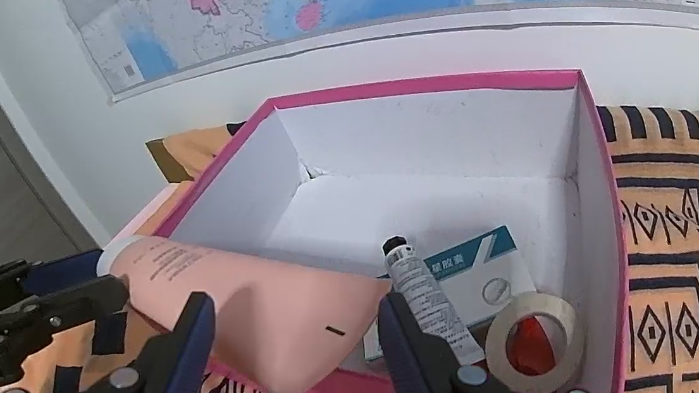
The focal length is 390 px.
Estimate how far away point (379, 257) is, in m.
0.31
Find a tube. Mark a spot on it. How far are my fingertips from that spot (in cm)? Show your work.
Where the fingertips would meet: at (297, 312), depth ~ 12.9 cm
Tube: at (289, 321), depth ~ 12.4 cm
Ahead = object depth - fingertip depth = 12.4 - 12.9 = -0.5 cm
Right of the fingertips ~ -0.3 cm
Down from the fingertips ~ 0.2 cm
Straight-line distance = sqrt(ahead**2 + right**2 + down**2) = sqrt((-0.5)**2 + (-0.3)**2 + 0.2**2) = 0.6 cm
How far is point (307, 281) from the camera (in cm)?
13.0
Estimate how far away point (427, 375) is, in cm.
7.6
